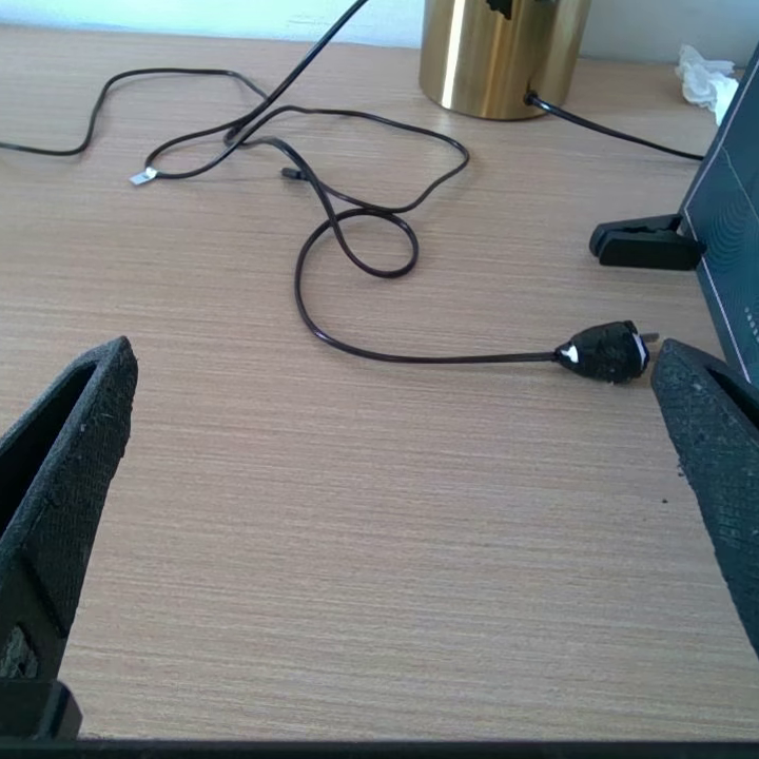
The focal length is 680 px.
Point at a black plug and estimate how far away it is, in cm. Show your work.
Location: (603, 351)
Opposite edges: (561, 365), (647, 346)
Span in pixels = √((647 - 561)² + (365 - 346)²) = 88 px
Physical span ≈ 4.3 cm
Distance = focal length · physical span / span in pixels = 680 · 4.3 / 88 = 33.2 cm
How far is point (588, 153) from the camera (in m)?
0.470
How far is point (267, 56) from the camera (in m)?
0.555
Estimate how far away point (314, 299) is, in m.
0.377
